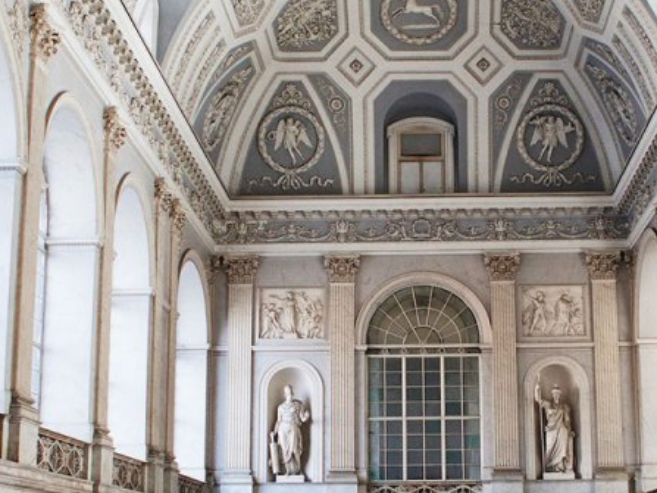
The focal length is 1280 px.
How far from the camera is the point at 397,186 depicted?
26.2 metres

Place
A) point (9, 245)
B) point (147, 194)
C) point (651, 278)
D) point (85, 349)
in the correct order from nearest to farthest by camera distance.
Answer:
1. point (9, 245)
2. point (85, 349)
3. point (147, 194)
4. point (651, 278)

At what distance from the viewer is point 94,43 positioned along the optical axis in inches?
676

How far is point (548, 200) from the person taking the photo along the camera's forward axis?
2536 cm

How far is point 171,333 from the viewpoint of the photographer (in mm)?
21738

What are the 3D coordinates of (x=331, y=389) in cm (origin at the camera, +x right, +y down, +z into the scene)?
(7, 278, 2499)

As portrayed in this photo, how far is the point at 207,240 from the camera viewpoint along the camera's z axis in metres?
25.2

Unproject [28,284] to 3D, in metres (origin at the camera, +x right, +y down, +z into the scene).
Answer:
(-3.28, 0.43, 14.41)

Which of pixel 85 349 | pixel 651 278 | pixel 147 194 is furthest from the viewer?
pixel 651 278

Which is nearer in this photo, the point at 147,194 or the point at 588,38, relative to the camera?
the point at 147,194

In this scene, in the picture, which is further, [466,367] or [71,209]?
[466,367]

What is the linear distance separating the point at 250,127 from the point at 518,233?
19.1ft

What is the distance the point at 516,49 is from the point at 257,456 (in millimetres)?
9550

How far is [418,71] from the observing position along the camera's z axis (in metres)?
26.0

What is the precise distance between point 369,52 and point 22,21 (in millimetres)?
12255

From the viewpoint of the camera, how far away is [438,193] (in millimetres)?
26036

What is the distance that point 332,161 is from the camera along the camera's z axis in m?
26.3

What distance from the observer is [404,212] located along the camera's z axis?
84.4ft

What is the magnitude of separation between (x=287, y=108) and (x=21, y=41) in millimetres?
12117

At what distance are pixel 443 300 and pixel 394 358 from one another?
4.95 ft

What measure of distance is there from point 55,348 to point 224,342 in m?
8.72

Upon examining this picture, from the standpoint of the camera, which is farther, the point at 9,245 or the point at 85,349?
the point at 85,349

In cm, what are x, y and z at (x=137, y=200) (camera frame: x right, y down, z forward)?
(-291, -69, 1997)
